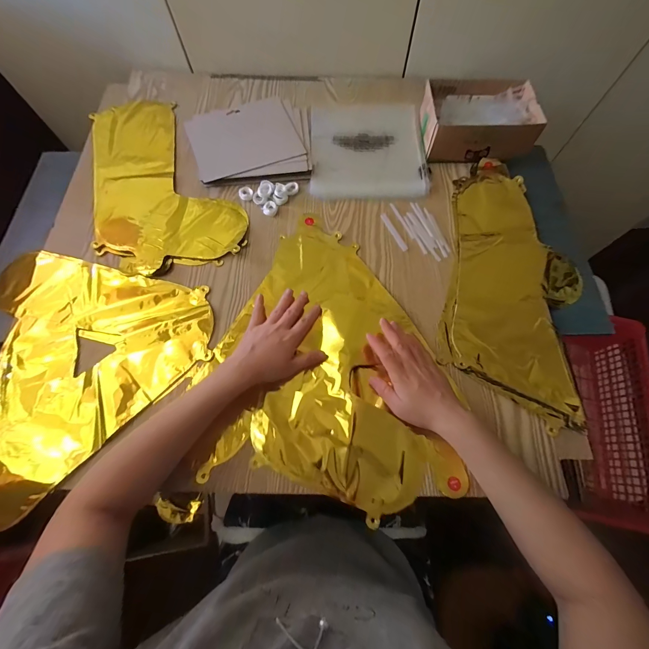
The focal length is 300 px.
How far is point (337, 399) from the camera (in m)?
0.42
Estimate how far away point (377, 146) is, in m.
0.56
